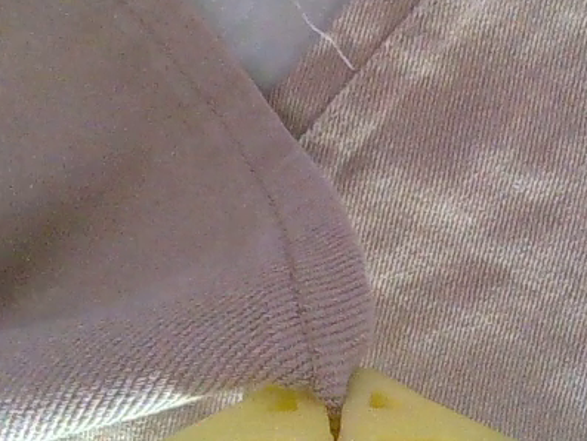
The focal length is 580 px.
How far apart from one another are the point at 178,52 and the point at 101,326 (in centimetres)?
7.6

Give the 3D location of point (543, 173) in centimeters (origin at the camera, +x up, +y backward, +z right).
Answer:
(1.2, -14.7, 6.6)

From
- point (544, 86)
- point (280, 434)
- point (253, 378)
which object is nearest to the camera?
point (280, 434)

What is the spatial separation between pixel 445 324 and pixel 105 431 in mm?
100

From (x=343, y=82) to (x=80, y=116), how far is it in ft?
0.24

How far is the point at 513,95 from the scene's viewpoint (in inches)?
5.80

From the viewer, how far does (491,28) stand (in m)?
0.15

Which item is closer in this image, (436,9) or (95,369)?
(95,369)

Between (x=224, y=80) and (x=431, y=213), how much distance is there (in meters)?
0.07

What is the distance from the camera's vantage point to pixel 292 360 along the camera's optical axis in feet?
0.34

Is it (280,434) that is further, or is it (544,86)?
(544,86)

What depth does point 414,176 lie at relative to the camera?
6.00 inches

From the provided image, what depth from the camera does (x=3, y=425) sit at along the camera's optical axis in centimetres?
12.2

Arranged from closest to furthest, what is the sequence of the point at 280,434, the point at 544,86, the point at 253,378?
the point at 280,434
the point at 253,378
the point at 544,86

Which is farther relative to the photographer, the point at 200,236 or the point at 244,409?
the point at 200,236

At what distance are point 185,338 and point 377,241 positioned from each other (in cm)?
6.3

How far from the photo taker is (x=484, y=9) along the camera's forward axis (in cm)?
14.6

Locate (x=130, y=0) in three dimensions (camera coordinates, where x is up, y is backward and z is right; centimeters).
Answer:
(6.1, -15.9, -4.6)

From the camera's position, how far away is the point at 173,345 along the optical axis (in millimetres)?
115

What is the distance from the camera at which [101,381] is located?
117 millimetres

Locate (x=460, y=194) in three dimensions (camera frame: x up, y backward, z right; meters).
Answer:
(0.007, -0.151, 0.044)

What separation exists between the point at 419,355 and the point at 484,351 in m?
0.02

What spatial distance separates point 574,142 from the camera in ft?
0.48
